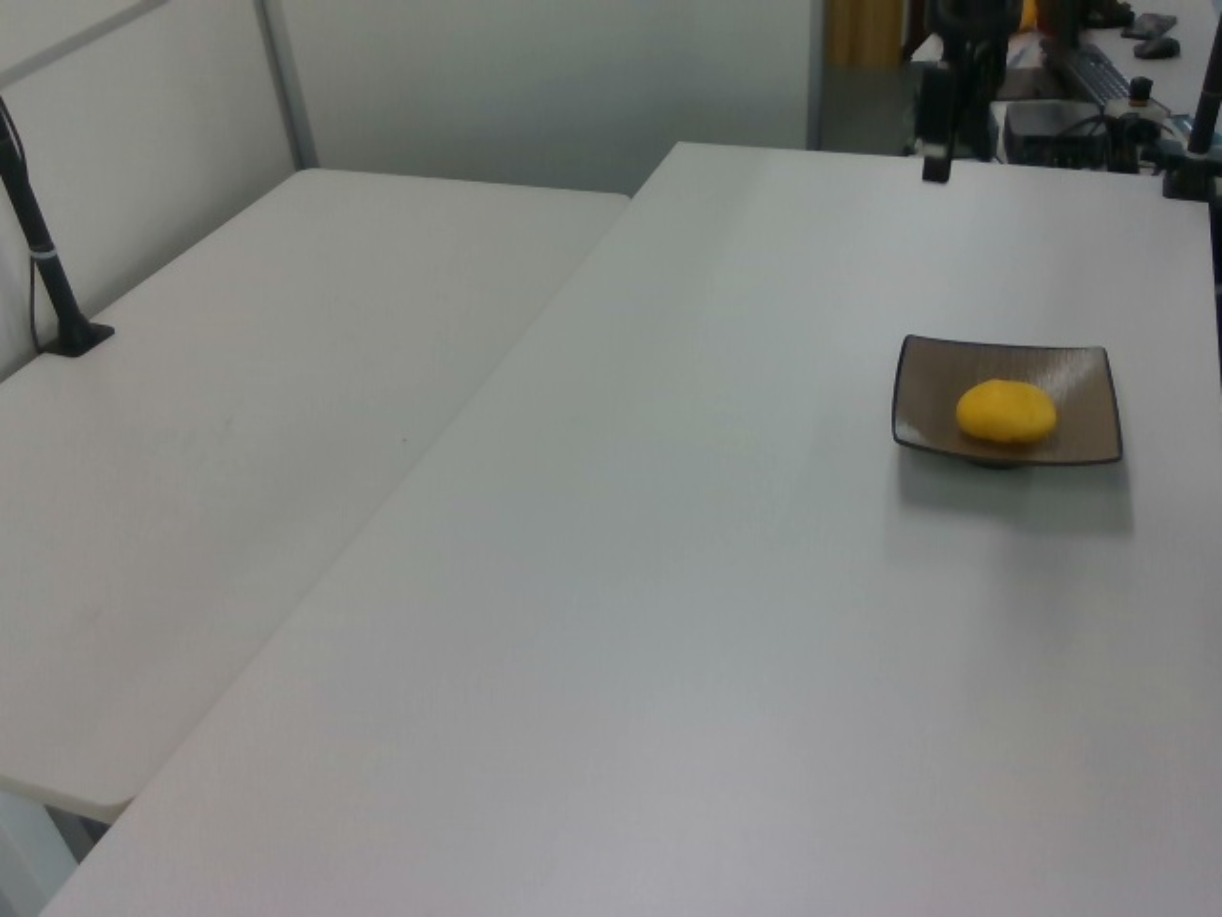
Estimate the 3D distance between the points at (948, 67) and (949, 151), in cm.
7.5
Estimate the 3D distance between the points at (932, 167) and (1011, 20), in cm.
12.4
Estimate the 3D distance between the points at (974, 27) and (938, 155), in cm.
10.1
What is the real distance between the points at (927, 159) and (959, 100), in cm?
5.3
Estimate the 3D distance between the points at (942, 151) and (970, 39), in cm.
8.8
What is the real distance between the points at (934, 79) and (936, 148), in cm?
6.1
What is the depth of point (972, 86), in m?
0.938
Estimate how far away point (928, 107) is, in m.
0.923
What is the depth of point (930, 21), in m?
0.930
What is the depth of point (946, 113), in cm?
91.7
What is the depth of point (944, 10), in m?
0.912
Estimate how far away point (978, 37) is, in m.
0.911
